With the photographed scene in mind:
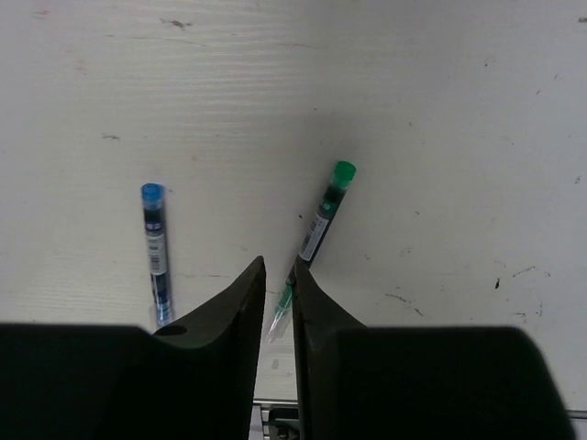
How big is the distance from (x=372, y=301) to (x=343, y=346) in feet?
0.679

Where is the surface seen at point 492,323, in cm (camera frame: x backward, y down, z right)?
(-24.1, 6.6, 13.5)

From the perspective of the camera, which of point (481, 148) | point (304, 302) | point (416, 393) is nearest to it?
point (416, 393)

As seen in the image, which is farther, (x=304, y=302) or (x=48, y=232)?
(x=48, y=232)

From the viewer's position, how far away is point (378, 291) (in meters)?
0.225

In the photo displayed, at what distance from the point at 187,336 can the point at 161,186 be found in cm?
12.8

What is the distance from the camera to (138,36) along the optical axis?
0.140m

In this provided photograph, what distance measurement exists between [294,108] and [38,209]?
15.2cm

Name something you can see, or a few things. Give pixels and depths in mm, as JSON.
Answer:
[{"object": "green pen", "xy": [321, 215], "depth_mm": 180}]

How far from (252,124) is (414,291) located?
0.142m

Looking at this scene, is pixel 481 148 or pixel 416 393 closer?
pixel 416 393

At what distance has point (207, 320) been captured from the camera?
0.277 feet

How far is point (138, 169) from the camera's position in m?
0.177

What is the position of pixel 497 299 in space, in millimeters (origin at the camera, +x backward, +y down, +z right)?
(-227, 47, 130)

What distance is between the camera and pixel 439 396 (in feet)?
0.100

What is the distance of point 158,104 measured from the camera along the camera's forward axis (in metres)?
0.157

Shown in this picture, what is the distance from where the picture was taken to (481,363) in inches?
1.27

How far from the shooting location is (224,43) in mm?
141
